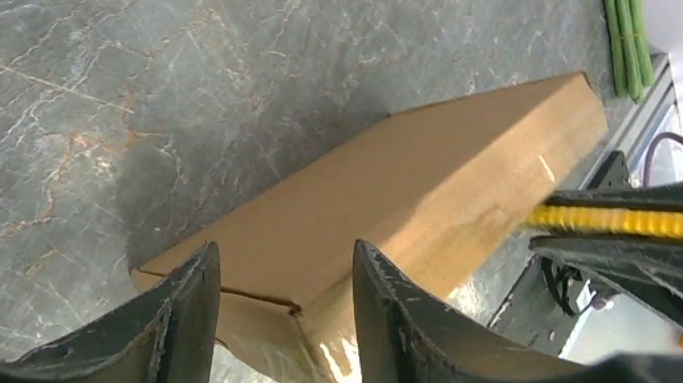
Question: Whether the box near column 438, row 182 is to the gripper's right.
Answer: Yes

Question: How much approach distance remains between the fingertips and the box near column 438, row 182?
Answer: Approximately 4.0 centimeters

